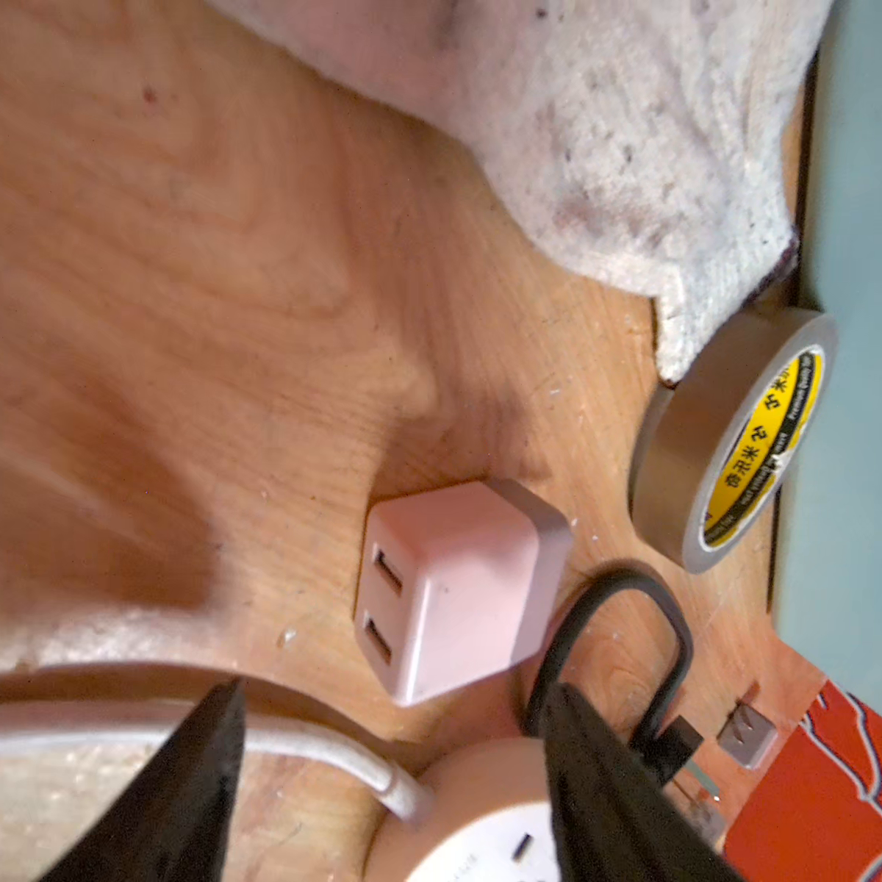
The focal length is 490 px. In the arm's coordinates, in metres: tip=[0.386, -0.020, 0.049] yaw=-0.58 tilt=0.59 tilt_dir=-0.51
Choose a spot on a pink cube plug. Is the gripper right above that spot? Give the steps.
Pink cube plug: at (461, 587)
Where the gripper would land: (313, 603)
Gap right in the picture ≈ 0.024 m
Gap up in the picture ≈ 0.012 m
Picture right, in the arm's axes = (cos(yaw), sin(yaw)) = (cos(-0.58), sin(-0.58)) = (0.836, -0.548)
Picture up, in the arm's axes = (-sin(yaw), cos(yaw)) = (0.548, 0.836)
Move = gap right × picture right + gap up × picture up = 0.024 × (0.836, -0.548) + 0.012 × (0.548, 0.836) = (0.027, -0.003) m
New position = tip + move = (0.386, -0.020) + (0.027, -0.003) = (0.413, -0.023) m
Distance to move = √(0.027² + (-0.003)²) = 0.027 m
Lined up (within 0.02 m)? 0.027 ≥ 0.02, so no
